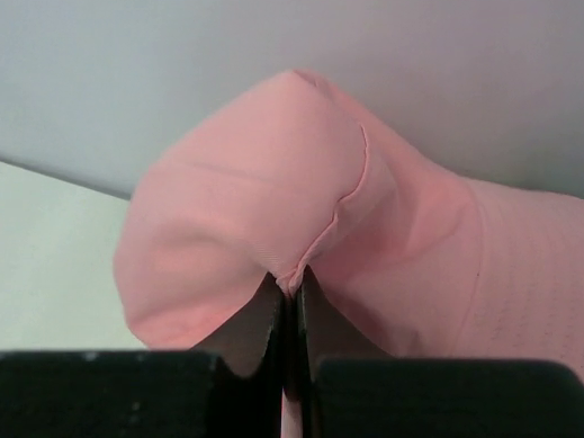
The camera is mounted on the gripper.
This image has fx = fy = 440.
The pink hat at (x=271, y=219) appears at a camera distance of 14 centimeters.
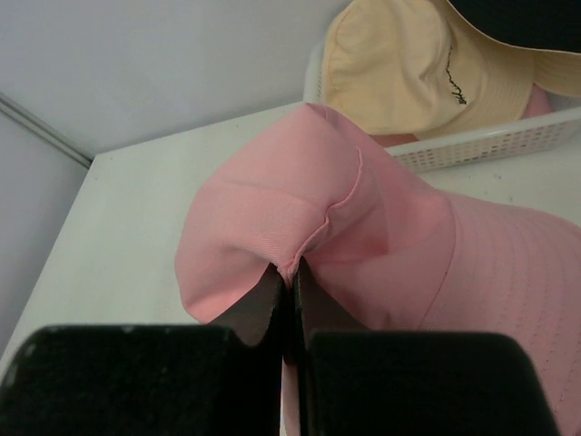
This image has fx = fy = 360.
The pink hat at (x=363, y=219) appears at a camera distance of 17 centimeters.
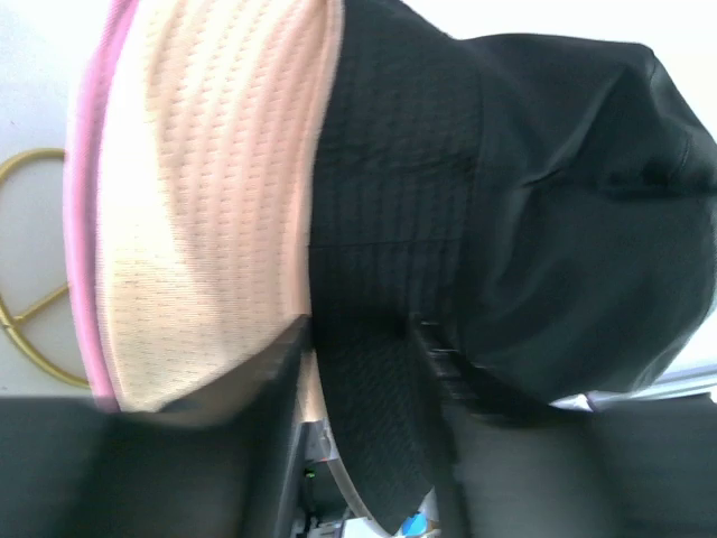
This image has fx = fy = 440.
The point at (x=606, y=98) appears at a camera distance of 14 centimeters.
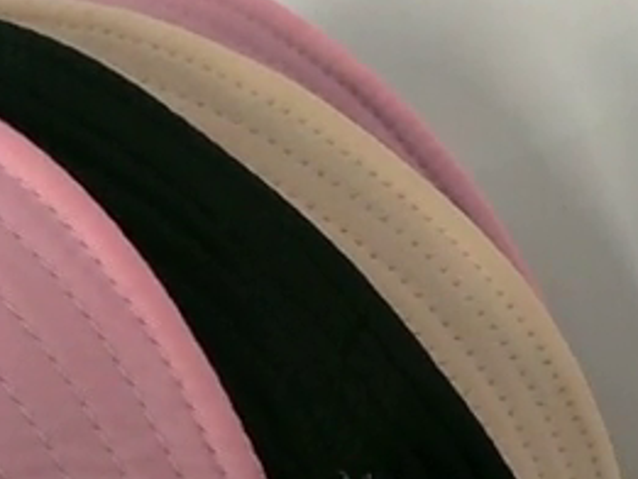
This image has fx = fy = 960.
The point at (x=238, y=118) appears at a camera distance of 16 centimeters.
